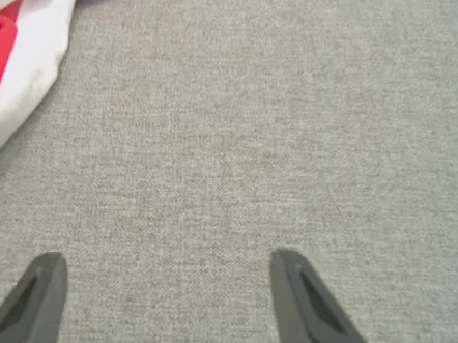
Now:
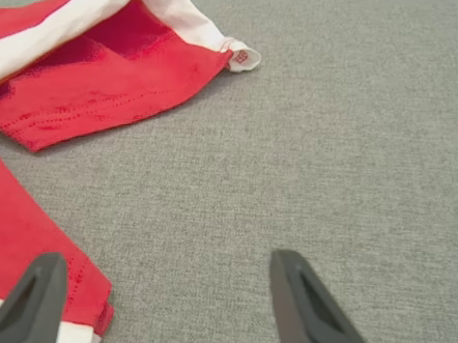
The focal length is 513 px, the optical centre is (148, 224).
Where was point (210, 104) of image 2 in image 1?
[85, 0]
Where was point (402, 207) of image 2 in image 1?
[290, 96]
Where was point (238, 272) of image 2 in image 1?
[103, 175]
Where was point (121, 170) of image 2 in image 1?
out of view
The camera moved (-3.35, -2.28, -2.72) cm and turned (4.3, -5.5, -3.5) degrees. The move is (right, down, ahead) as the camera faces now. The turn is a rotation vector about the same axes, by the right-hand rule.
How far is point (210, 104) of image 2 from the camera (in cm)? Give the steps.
In image 1: (85, 0)
Lens distortion: small
Without the rotation = (85, 0) rotated by (-4.3, 5.5, 3.5) degrees = (148, 44)
Shift in x = 148 − 210 = -62 px
Pixels from centre = 148 − 148 = 0 px
Depth = (focal length × move right − pixels from centre × move ahead) / shift = (513 × (-3.35) − 0 × (-2.72)) / (-62) = (-1718.55 − 0) / (-62) = -1718.55 / (-62) = 27.7 cm
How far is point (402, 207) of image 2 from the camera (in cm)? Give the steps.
In image 1: (290, 96)
Lens distortion: small
Without the rotation = (290, 96) rotated by (-4.3, 5.5, 3.5) degrees = (349, 143)
Shift in y = 143 − 207 = -64 px
Pixels from centre = 143 − 224 = -81 px
Depth = (focal length × move down − pixels from centre × move ahead) / shift = (513 × (-2.28) − (-81) × (-2.72)) / (-64) = (-1169.64 − 220.32) / (-64) = -1389.96 / (-64) = 21.7 cm
